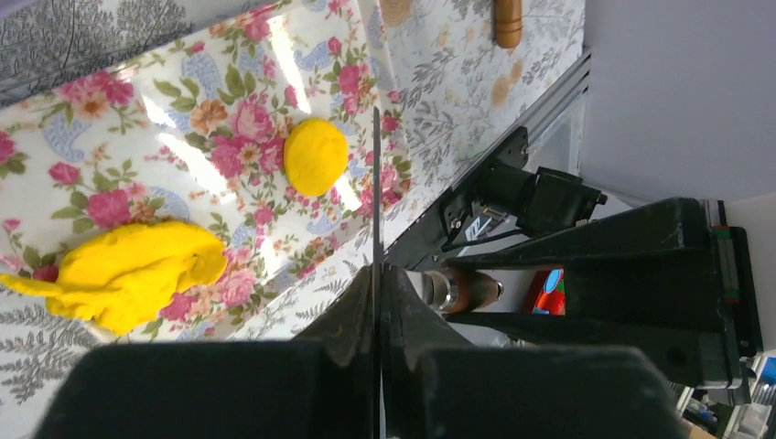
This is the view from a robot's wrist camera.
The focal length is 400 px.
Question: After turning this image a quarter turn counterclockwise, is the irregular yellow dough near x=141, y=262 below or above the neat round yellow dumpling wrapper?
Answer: Below

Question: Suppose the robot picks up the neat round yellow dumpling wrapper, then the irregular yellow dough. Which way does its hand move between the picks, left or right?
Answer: Left

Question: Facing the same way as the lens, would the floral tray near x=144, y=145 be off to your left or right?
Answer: Left

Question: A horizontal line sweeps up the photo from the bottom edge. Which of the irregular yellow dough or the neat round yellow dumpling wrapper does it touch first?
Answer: The irregular yellow dough

